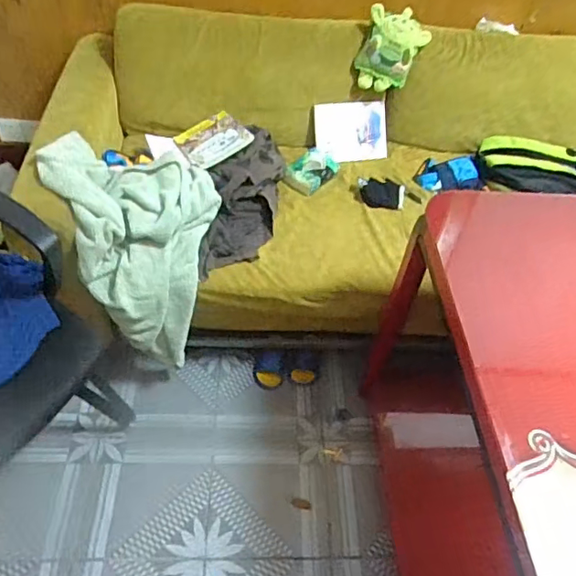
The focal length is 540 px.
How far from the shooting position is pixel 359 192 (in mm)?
1565

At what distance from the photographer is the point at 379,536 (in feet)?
4.376

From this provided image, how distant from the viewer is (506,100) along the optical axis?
1.659 metres

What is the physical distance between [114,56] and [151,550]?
55.59 inches

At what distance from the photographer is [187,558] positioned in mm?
1284

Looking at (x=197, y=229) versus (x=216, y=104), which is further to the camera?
(x=216, y=104)

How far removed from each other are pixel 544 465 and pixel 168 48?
1.434 metres

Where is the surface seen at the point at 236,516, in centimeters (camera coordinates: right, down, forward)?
(-12.9, 57.2, 135.6)

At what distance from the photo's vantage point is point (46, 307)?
3.804ft

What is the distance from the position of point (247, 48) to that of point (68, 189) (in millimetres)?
716

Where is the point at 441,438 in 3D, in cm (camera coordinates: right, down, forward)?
(37.7, 37.0, 131.9)

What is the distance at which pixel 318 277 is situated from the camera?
4.461ft

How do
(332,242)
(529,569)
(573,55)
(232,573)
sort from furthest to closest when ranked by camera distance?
(573,55) > (332,242) > (232,573) > (529,569)

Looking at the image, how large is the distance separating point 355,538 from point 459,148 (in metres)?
1.235

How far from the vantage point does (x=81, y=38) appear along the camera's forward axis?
176.2 centimetres

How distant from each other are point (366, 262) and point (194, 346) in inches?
23.83

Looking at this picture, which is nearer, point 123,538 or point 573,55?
point 123,538

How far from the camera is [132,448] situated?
143.6 cm

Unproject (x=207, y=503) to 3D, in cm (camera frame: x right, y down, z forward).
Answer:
(-20.5, 54.5, 137.1)

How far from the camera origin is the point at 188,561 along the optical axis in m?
1.279

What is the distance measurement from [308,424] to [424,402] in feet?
1.100

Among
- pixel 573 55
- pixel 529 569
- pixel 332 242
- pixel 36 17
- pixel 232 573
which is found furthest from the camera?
pixel 36 17
